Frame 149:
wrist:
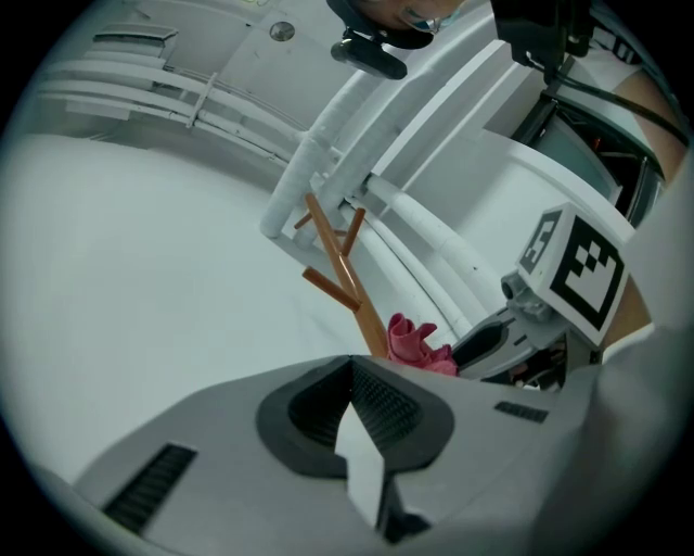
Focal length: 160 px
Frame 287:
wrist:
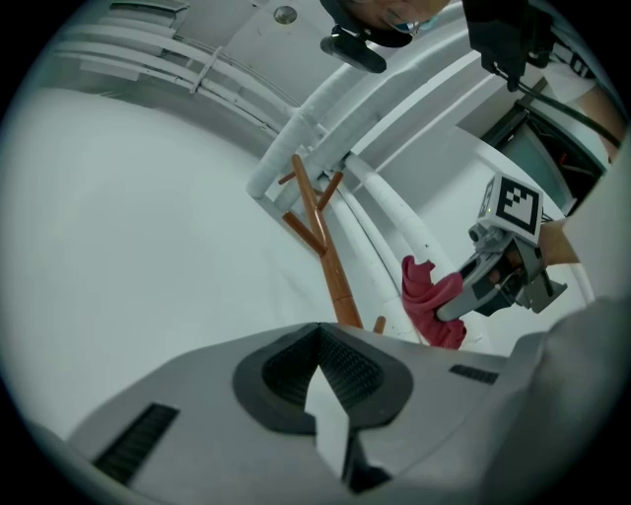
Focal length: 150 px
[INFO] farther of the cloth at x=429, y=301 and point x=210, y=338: point x=210, y=338
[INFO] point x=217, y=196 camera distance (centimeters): 56.6
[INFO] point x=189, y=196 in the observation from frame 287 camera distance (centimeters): 46.1
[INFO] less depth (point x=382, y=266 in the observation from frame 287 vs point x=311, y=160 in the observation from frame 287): point x=382, y=266 in the observation from frame 287
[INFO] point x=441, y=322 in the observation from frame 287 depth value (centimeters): 13.5
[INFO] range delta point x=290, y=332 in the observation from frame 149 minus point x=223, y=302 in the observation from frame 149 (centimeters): 8.8
